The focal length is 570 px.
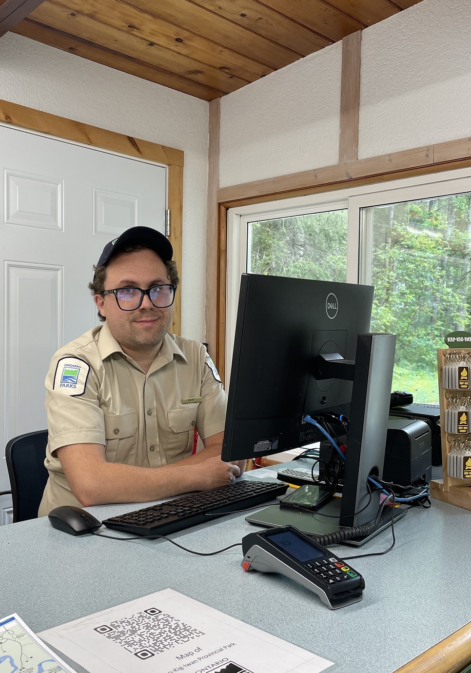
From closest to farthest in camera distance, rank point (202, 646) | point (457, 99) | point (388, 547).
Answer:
1. point (202, 646)
2. point (388, 547)
3. point (457, 99)

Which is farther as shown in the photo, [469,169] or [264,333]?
[469,169]

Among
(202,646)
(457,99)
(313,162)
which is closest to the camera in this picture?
(202,646)

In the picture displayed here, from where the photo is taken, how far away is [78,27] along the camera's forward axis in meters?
2.34

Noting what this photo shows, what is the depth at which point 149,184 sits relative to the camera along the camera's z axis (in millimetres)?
2901

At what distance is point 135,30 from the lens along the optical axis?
2383 millimetres

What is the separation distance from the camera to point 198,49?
2544mm

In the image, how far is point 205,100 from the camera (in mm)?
3136

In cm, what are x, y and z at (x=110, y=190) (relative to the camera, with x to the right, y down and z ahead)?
(-59, -69, 274)

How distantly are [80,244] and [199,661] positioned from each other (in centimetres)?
219

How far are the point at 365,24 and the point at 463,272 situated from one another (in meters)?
1.11

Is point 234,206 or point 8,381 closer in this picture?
point 8,381

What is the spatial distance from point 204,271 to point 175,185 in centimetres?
49

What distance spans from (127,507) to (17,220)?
1.53 meters

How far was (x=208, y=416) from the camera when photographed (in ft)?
6.14

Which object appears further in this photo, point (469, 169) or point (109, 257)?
point (469, 169)

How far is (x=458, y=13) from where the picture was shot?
2101 mm

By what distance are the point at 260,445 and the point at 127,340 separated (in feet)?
2.35

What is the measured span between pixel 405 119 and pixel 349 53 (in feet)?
1.44

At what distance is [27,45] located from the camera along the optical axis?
2413 millimetres

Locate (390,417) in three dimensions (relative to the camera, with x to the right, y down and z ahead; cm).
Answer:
(45, 24, 167)

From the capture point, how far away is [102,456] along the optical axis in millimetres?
1464

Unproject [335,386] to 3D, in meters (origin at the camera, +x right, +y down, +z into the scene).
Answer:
(0.23, 0.12, 1.33)
